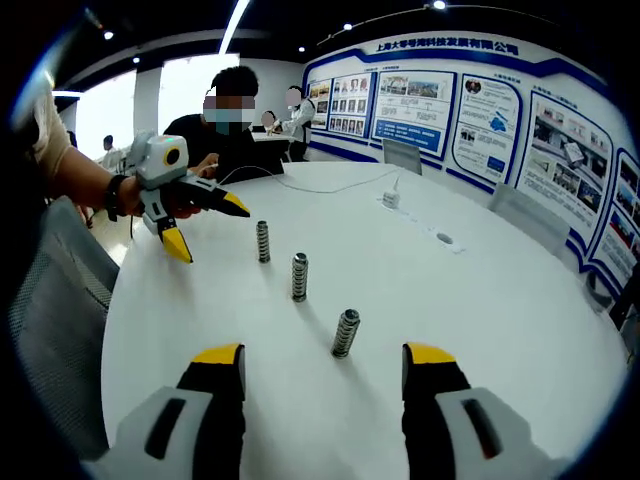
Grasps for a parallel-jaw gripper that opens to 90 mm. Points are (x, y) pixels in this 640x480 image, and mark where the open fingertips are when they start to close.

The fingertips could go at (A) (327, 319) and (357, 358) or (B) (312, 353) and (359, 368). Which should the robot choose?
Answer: A

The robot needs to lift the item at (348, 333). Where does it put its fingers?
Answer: [[322, 330], [366, 343]]

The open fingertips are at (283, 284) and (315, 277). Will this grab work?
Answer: Yes

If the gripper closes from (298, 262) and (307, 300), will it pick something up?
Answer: Yes

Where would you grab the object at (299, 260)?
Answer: [[282, 279], [317, 281]]

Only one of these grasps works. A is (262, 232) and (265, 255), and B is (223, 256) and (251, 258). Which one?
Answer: A

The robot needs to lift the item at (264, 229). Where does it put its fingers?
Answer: [[250, 244], [276, 243]]

